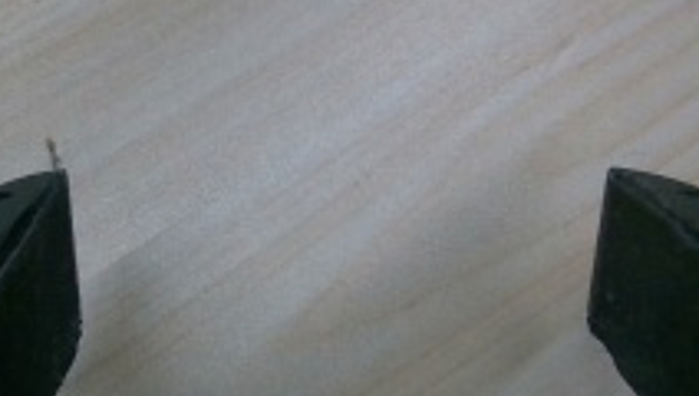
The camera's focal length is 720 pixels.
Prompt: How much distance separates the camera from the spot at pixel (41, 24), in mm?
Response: Estimated at 127 mm.

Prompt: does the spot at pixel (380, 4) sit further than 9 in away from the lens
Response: no

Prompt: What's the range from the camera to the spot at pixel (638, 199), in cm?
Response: It's roughly 8.8 cm from the lens.

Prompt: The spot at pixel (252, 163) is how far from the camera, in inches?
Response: Roughly 4.9 in from the viewpoint.

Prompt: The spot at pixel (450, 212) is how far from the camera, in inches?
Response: Around 4.9 in.

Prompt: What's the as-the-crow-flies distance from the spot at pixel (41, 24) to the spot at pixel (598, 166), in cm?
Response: Best guess: 10.4 cm.

